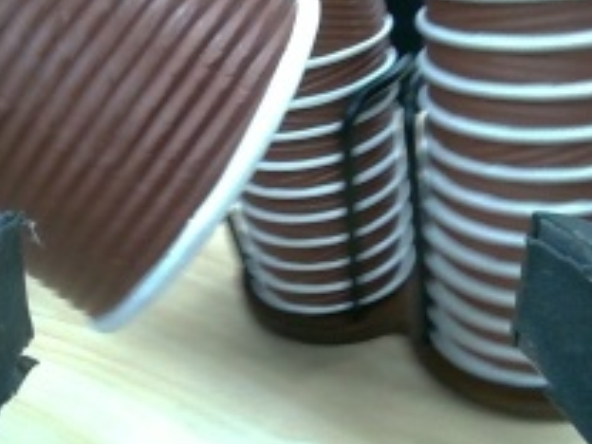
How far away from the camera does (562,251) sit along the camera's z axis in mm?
93

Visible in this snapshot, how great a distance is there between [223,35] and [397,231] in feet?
0.710

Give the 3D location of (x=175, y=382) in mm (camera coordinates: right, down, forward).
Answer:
(-62, 82, 313)

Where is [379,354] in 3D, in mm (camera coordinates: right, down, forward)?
(40, 65, 314)

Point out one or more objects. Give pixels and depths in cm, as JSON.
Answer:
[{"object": "cup", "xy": [46, 69], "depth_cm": 10.3}]

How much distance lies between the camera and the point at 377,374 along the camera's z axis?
301 mm

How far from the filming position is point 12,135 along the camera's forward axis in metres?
0.105

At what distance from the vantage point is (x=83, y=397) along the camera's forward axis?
311mm

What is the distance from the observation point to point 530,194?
0.746 feet

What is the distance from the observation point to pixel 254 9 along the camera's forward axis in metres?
0.114

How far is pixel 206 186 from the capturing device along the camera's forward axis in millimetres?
109

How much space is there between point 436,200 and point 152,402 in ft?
0.546

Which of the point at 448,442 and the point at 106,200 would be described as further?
the point at 448,442

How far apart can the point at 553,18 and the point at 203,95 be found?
0.437 feet

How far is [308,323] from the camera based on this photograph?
0.321 metres

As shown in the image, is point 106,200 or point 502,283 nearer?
point 106,200

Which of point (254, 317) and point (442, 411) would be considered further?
point (254, 317)

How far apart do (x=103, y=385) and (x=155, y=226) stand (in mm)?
234
